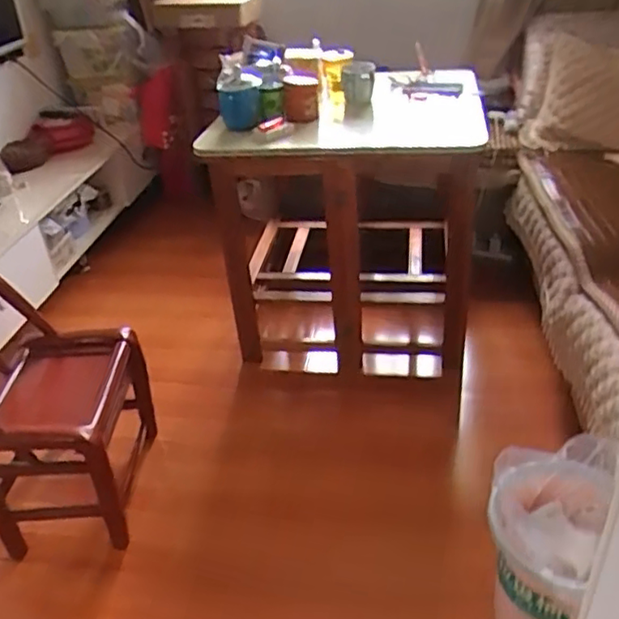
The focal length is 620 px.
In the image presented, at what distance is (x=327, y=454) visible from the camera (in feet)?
5.101

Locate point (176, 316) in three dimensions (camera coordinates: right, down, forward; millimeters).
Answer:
(-414, 21, 1926)

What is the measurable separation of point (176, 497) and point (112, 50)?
164.3cm

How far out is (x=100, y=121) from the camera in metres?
2.289

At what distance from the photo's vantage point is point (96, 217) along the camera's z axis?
87.14 inches

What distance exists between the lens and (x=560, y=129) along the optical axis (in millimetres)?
2099

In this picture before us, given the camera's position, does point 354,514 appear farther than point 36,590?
Yes

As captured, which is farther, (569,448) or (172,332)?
(172,332)

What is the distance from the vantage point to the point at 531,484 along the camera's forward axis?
1.059m

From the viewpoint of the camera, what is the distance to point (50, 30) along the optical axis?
85.29 inches

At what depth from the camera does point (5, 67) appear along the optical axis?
6.720ft

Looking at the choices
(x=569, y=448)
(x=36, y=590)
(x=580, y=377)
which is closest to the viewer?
(x=569, y=448)

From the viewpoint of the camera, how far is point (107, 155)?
7.360 feet

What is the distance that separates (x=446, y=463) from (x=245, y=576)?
1.783 feet

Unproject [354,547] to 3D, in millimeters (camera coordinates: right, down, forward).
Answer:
(98, 517, 1348)

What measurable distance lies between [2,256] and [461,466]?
56.25 inches

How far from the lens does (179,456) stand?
1495 millimetres

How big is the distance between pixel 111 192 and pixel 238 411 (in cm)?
103.4

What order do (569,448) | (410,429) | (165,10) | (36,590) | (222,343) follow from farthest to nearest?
(165,10) → (222,343) → (410,429) → (36,590) → (569,448)

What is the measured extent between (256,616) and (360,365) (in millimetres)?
745

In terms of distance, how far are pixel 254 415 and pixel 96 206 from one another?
3.488ft

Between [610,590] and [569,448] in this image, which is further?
[569,448]

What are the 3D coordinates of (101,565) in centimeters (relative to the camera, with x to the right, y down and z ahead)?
(-41.8, 51.5, 124.7)
